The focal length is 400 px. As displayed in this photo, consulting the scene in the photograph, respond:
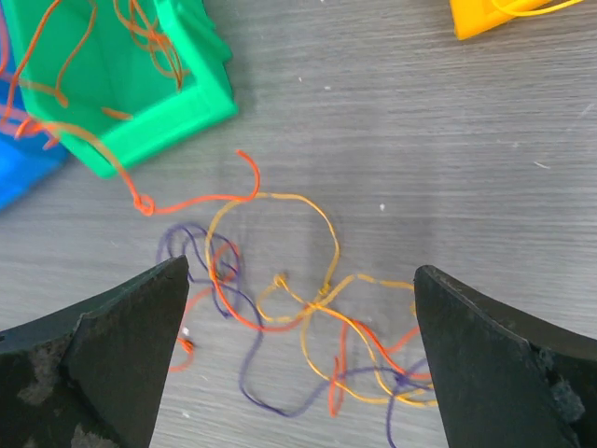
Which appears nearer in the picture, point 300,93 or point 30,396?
point 30,396

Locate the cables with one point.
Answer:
[321,313]

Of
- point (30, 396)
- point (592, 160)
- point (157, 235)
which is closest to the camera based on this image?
point (30, 396)

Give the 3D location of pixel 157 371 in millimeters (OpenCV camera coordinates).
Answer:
(-43, 45, 123)

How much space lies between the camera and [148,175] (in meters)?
0.325

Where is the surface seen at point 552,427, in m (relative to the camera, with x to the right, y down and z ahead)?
(0.043, 0.034, 0.066)

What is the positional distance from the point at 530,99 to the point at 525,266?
99mm

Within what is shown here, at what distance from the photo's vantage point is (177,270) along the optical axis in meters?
0.142

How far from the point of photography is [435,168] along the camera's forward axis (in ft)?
0.825

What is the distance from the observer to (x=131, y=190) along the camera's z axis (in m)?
0.330

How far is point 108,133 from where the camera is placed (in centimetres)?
28.3

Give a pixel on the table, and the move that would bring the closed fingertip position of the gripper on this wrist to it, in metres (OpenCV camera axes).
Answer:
(469, 140), offset (0.105, -0.069, 0.096)

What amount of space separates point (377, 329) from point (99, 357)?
19.8cm

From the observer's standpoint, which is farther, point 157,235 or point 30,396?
point 157,235

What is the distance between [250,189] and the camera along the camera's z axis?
0.964 feet

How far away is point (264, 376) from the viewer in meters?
0.283

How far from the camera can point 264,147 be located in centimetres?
29.2

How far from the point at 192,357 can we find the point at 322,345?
0.103 meters

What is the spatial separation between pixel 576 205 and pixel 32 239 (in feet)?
1.386
